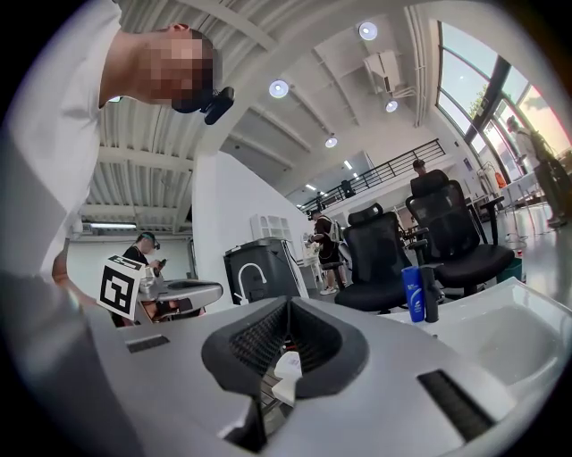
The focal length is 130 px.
### Figure out whether pixel (401, 267) or pixel (367, 151) is nearer the camera.
pixel (401, 267)

### Work out how far pixel (335, 123) is from the camera's viewpoint. Use m. Just the number.
4.61

### Which one is deeper in the image, pixel (216, 249) or pixel (170, 220)?
pixel (170, 220)

### Is the separation between pixel (391, 191) and the camera under 9 metres?
yes

### Depth to pixel (334, 130), please. Use m. Just the number.
4.94

